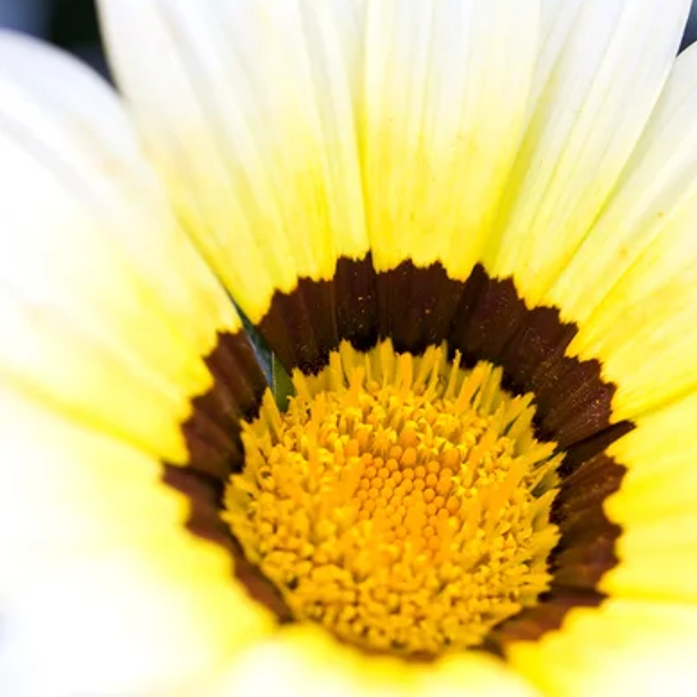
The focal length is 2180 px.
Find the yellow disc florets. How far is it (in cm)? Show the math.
Pixel: (396, 500)
Edge pixels: (246, 457), (554, 543)
Apparent size = sqrt((554 - 246)^2 + (543 - 457)^2) = 320 px
Real size ≈ 2.0 cm
Depth = focal length * real size / apparent size = 2180 * 2.0 / 320 = 13.6 cm
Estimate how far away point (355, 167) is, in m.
0.136
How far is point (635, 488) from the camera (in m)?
0.137
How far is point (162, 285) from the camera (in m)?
0.127
